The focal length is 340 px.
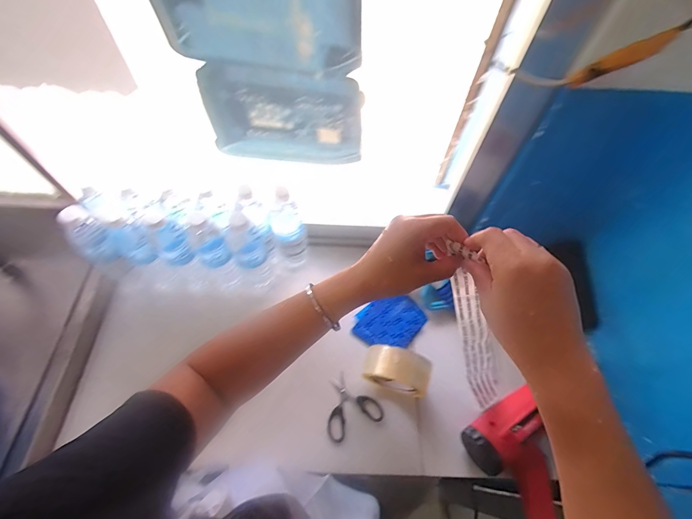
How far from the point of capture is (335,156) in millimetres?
544

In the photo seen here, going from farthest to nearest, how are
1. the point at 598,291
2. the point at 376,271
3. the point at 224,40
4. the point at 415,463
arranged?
the point at 598,291, the point at 415,463, the point at 224,40, the point at 376,271

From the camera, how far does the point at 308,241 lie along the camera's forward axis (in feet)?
2.361

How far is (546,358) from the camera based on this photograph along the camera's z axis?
0.255 meters

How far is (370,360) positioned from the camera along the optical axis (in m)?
0.543

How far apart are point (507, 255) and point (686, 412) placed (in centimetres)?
41.8

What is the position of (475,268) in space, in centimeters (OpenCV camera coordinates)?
(12.0, 0.9, 31.3)

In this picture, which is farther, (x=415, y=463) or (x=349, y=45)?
(x=415, y=463)

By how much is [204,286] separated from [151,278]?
0.318 feet

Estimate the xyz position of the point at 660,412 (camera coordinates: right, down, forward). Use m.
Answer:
(0.443, 0.216, 0.477)

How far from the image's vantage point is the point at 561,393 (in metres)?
0.252

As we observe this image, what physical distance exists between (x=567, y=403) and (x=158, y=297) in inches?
27.11

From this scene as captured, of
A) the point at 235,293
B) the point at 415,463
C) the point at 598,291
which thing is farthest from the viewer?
the point at 235,293

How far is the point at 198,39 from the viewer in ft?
1.290

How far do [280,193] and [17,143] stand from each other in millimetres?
458

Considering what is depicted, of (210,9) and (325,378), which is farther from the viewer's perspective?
(325,378)

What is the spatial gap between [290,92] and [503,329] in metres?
0.386

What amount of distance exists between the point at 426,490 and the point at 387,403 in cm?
83.6

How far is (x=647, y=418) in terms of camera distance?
49.3cm

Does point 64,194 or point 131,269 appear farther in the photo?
point 64,194

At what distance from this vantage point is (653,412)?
0.486 m

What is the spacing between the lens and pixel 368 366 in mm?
540

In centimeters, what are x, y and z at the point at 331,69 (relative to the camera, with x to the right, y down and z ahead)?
(-1.8, -23.3, 41.5)
